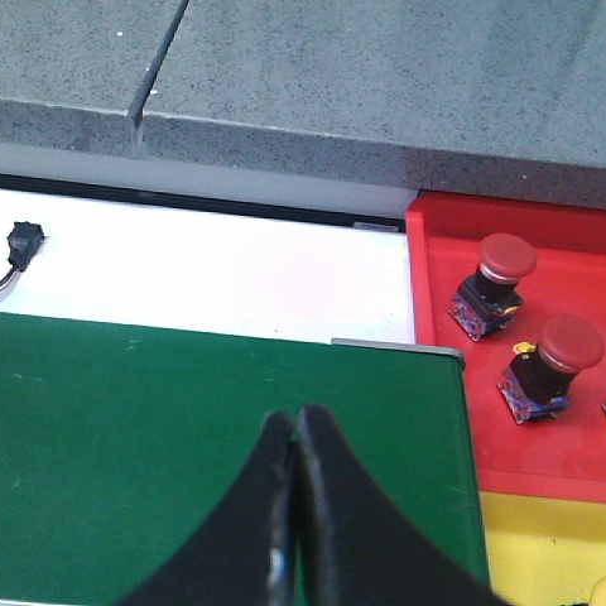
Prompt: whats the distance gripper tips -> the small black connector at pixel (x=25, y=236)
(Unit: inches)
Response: The gap is 16.6 in.

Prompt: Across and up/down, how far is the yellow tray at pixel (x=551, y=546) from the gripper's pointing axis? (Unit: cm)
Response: It's 14.8 cm right and 19.4 cm down in the gripper's frame.

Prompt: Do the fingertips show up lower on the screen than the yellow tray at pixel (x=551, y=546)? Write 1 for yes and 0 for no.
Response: 0.

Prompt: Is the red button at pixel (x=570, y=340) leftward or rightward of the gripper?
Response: Confirmed: right.

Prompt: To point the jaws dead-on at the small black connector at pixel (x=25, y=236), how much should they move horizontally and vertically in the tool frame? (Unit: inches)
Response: Shift 8.1 in left and 2.3 in down.

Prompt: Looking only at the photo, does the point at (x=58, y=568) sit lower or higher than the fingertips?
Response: The point at (x=58, y=568) is lower in the photo.

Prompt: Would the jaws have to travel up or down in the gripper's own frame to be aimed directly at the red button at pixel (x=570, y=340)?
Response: For pointing at the red button at pixel (x=570, y=340), the required vertical shift in the gripper's frame is down.

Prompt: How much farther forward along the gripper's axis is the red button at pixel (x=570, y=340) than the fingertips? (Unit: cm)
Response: The red button at pixel (x=570, y=340): 22.9 cm.

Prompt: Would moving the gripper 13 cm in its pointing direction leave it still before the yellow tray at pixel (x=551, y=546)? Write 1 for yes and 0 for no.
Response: 1

